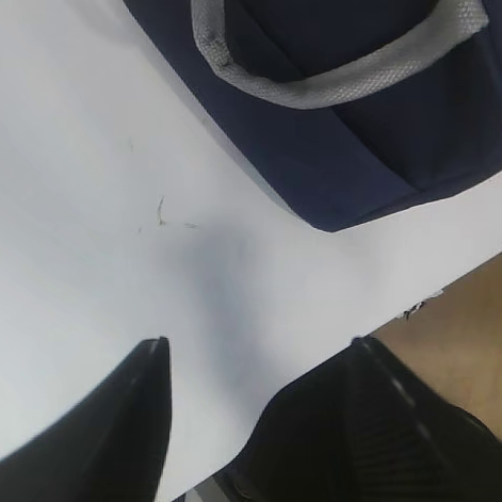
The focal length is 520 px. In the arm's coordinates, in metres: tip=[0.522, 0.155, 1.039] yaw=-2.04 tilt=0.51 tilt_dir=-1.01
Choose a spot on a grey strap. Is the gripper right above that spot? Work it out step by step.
Grey strap: pixel (455, 20)
Spot straight below the gripper: (149, 309)
Error right in the picture ≈ 0.084 m
Error up in the picture ≈ 0.119 m
Picture right, in the arm's axes = (cos(yaw), sin(yaw)) = (cos(-2.04), sin(-2.04)) = (-0.452, -0.892)
Picture up, in the arm's axes = (-sin(yaw), cos(yaw)) = (0.892, -0.452)
Move = error right × picture right + error up × picture up = 0.084 × (-0.452, -0.892) + 0.119 × (0.892, -0.452) = (0.068, -0.129) m
Target = tip + move = (0.522, 0.155) + (0.068, -0.129) = (0.590, 0.026) m
Length of the move = √(0.068² + (-0.129)²) = 0.146 m
Lined up (within 0.02 m)? 0.146 ≥ 0.02, so no
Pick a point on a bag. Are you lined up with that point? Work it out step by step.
Bag: pixel (372, 109)
Spot straight below the gripper: (149, 309)
Error right in the picture ≈ 0.086 m
Error up in the picture ≈ 0.105 m
Picture right, in the arm's axes = (cos(yaw), sin(yaw)) = (cos(-2.04), sin(-2.04)) = (-0.452, -0.892)
Picture up, in the arm's axes = (-sin(yaw), cos(yaw)) = (0.892, -0.452)
Move = error right × picture right + error up × picture up = 0.086 × (-0.452, -0.892) + 0.105 × (0.892, -0.452) = (0.055, -0.124) m
Target = tip + move = (0.522, 0.155) + (0.055, -0.124) = (0.577, 0.031) m
Length of the move = √(0.055² + (-0.124)²) = 0.136 m
Lined up (within 0.02 m)? 0.136 ≥ 0.02, so no
